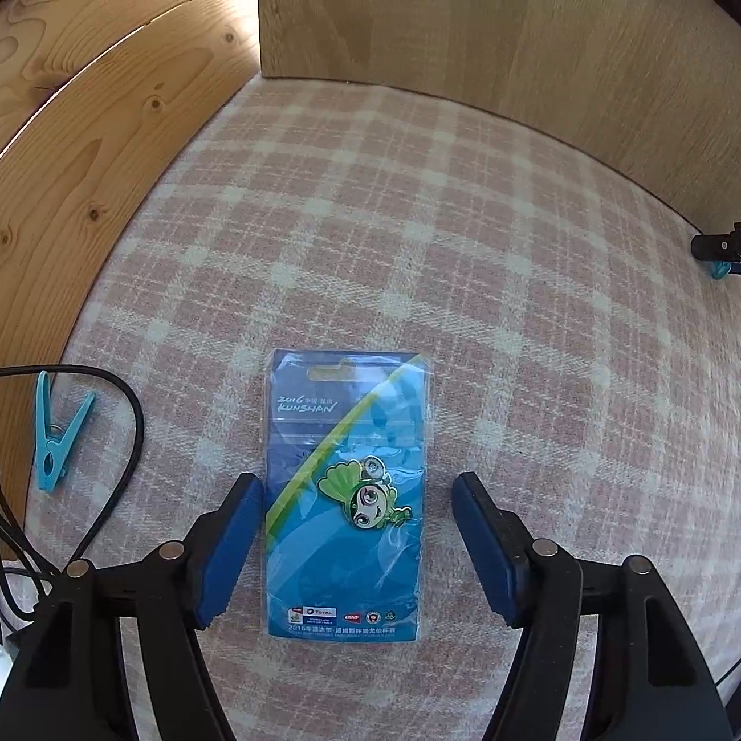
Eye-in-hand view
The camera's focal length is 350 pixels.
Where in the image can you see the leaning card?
No leaning card in this image.
